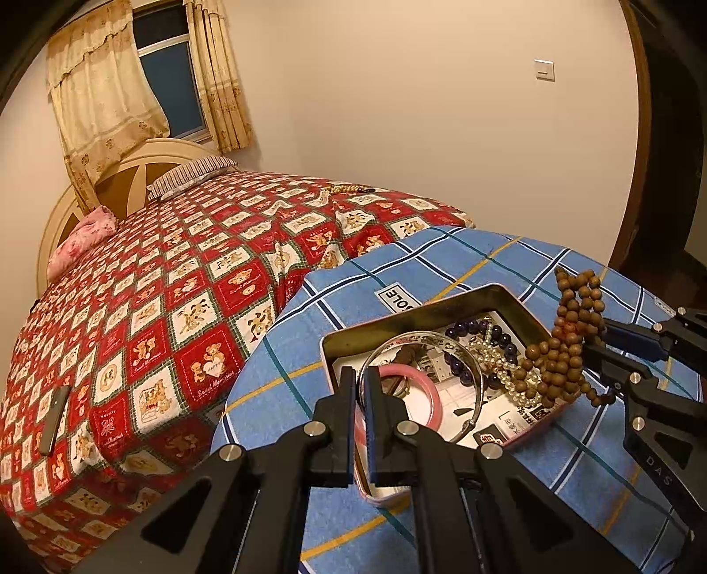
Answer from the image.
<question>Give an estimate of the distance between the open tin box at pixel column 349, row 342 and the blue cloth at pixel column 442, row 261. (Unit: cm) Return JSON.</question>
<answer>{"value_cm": 17.9}</answer>
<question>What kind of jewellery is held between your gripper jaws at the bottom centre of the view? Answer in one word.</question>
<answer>Bangle</answer>
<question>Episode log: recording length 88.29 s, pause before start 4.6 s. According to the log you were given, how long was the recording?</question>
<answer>88.29 s</answer>
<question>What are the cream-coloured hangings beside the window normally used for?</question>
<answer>They are curtains, used to block light and give privacy.</answer>
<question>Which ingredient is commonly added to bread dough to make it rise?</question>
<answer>Yeast</answer>
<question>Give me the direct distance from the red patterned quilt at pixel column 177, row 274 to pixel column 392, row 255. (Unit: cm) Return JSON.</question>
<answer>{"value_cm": 40.9}</answer>
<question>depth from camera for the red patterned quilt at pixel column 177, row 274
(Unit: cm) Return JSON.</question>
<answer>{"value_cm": 45.0}</answer>
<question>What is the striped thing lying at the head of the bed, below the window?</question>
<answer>A pillow</answer>
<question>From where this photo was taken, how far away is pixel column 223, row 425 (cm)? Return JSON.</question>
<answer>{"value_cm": 21.0}</answer>
